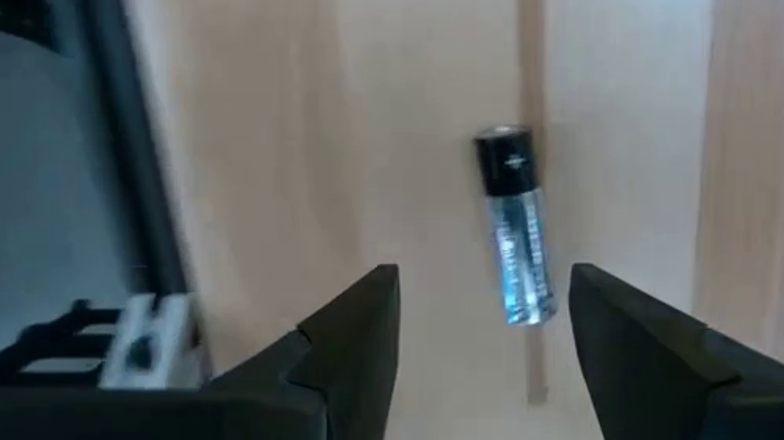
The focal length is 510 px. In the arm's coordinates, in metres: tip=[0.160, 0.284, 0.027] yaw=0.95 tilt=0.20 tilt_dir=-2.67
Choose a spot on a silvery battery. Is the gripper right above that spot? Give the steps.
Silvery battery: at (506, 156)
Where the gripper would land: (489, 257)
Error right in the image ≈ 0.003 m
Error up in the image ≈ 0.025 m
Image right, in the arm's axes = (cos(yaw), sin(yaw)) = (cos(0.95), sin(0.95)) = (0.582, 0.813)
Image up, in the arm's axes = (-sin(yaw), cos(yaw)) = (-0.813, 0.582)
Move = error right · image right + error up · image up = 0.003 · (0.582, 0.813) + 0.025 · (-0.813, 0.582) = (-0.019, 0.017) m
Goal = tip + move = (0.160, 0.284) + (-0.019, 0.017) = (0.141, 0.301) m
Distance to move = √((-0.019)² + 0.017²) = 0.025 m
Lined up (within 0.02 m)? 0.025 ≥ 0.02, so no
